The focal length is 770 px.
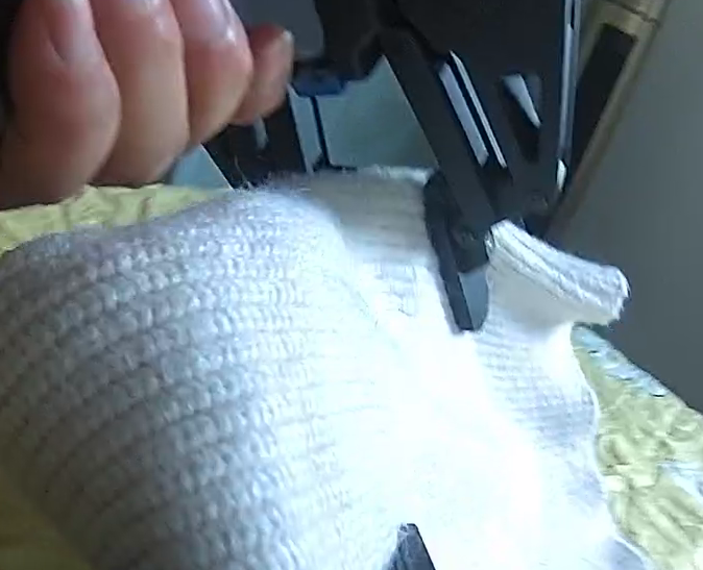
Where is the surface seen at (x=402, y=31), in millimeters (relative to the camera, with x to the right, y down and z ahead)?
(12, -60, 178)

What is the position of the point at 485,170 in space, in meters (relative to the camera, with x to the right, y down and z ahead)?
(0.035, -0.030, 0.199)

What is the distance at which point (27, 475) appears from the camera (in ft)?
0.263

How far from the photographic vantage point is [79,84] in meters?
0.103

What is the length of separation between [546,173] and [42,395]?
0.150 meters

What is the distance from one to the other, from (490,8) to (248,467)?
12.6cm

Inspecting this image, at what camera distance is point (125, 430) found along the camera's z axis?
0.080 metres

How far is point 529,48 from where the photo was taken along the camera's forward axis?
17.3 cm

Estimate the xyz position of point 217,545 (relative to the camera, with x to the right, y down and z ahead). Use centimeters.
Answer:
(-1.4, 2.8, 8.0)

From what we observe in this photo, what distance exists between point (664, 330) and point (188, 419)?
1430mm

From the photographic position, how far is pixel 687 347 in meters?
1.356

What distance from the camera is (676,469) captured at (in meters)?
0.495

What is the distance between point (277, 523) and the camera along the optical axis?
0.083 metres

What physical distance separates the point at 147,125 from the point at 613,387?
55.4 cm

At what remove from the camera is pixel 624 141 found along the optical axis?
4.631ft

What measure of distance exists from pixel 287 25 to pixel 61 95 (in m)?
0.079

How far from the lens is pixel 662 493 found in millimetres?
444

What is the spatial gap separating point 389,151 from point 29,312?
1300 millimetres

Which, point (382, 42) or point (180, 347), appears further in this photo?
point (382, 42)
